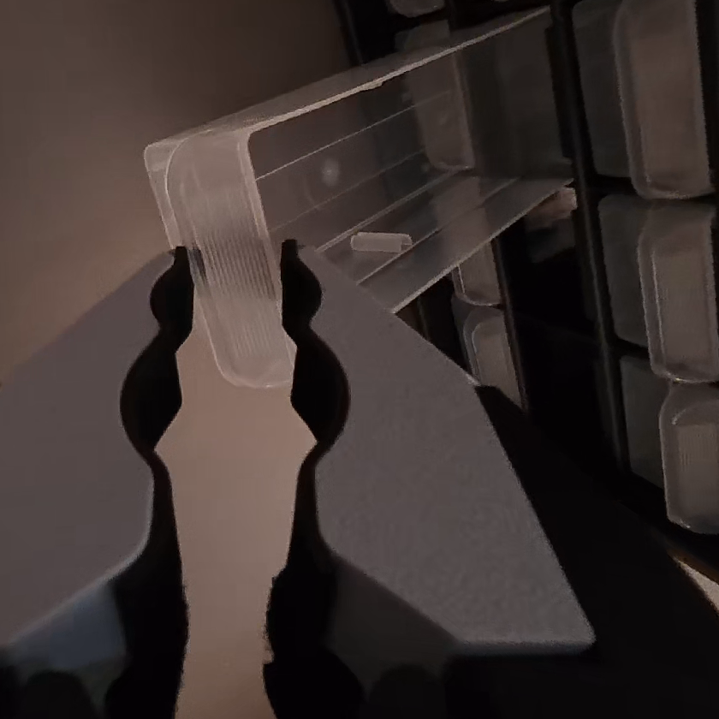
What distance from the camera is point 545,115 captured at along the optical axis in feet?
0.766

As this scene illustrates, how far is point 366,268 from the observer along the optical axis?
8.08 inches

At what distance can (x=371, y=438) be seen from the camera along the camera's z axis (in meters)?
0.089

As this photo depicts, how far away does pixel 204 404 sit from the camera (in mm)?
308

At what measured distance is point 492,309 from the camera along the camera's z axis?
0.308m

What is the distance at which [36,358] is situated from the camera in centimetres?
9.4
